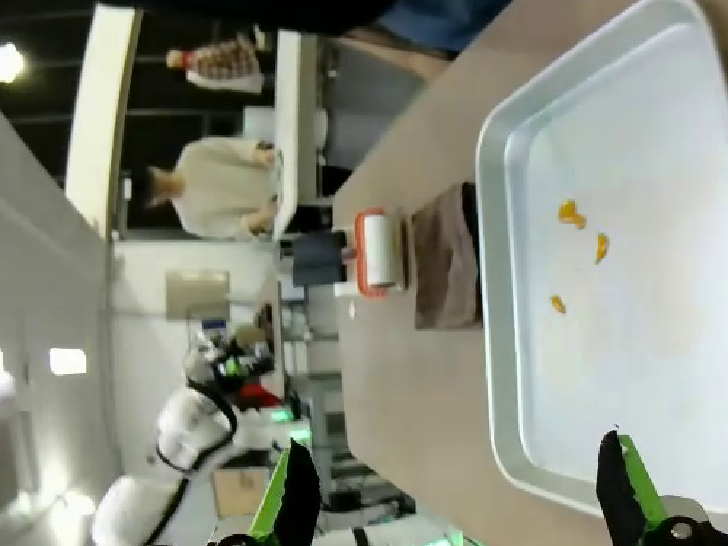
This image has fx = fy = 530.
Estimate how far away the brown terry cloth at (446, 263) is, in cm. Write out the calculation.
Actual size ≈ 16.3 cm
Endpoints: (444, 193), (448, 328)
Size in the image = √((448 − 444)² + (328 − 193)²) = 135 px
Depth = focal length × actual size / size in the image = 530 × 16.3 / 135 = 64.0 cm
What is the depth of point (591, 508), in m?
0.376
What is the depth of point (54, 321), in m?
3.532
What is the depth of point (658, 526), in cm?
9.3
